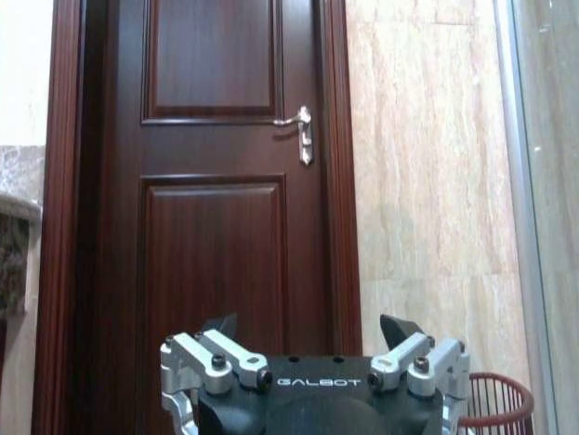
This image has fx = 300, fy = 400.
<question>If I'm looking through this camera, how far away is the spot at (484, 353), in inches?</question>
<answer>33.5 in</answer>
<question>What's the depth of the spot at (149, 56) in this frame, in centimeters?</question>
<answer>99.0 cm</answer>
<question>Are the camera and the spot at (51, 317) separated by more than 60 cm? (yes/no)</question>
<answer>yes</answer>
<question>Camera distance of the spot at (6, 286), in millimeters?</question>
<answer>720 mm</answer>
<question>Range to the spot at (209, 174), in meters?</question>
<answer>0.961 m</answer>
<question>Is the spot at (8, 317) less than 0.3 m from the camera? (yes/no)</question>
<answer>no</answer>
